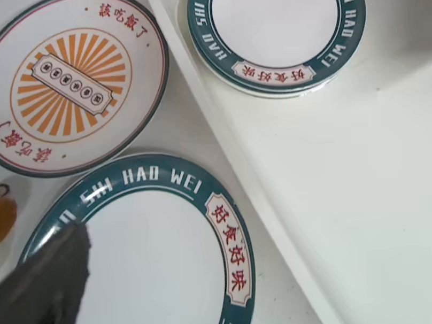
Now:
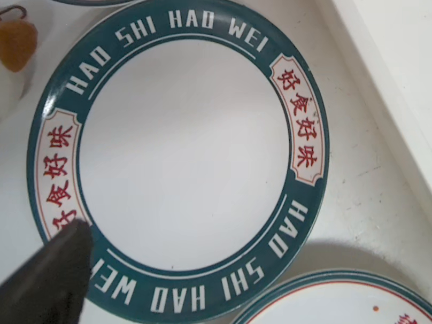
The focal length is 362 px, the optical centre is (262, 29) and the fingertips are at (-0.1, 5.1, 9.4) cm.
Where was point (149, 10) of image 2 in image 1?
[107, 173]
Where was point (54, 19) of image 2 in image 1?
[31, 192]
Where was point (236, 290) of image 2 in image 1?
out of view
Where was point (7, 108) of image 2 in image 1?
out of view
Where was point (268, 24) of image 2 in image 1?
[201, 169]
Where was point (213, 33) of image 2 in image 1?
[158, 183]
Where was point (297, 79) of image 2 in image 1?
[226, 212]
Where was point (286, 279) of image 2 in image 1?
out of view
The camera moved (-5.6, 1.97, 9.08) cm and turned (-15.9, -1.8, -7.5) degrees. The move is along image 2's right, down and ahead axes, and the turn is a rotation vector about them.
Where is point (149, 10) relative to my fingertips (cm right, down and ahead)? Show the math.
Same point in image 1: (107, 173)
Lens distortion: small, but non-square pixels can throw off triangulation
Depth by eye ≈ 23.9 cm
Right of the camera = (x − centre x) × depth ÷ focal length = (149 − 262) × 23.9 ÷ 362 = -7.5 cm
Down from the camera = (y − centre y) × depth ÷ focal length = (10 − 29) × 23.9 ÷ 362 = -1.3 cm
Offset = (right, down, depth) − fingertips = (-7.5, -1.3, 23.9) − (-0.1, 5.1, 9.4) = (-7.4, -6.4, 14.5) cm
Between the fingers? no
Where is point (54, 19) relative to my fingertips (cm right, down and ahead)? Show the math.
Same point in image 1: (31, 192)
Lens distortion: small, but non-square pixels can throw off triangulation
Depth by eye ≈ 24.9 cm
Right of the camera = (x − centre x) × depth ÷ focal length = (54 − 262) × 24.9 ÷ 362 = -14.3 cm
Down from the camera = (y − centre y) × depth ÷ focal length = (19 − 29) × 24.9 ÷ 362 = -0.7 cm
Offset = (right, down, depth) − fingertips = (-14.3, -0.7, 24.9) − (-0.1, 5.1, 9.4) = (-14.2, -5.8, 15.5) cm
Between the fingers? no
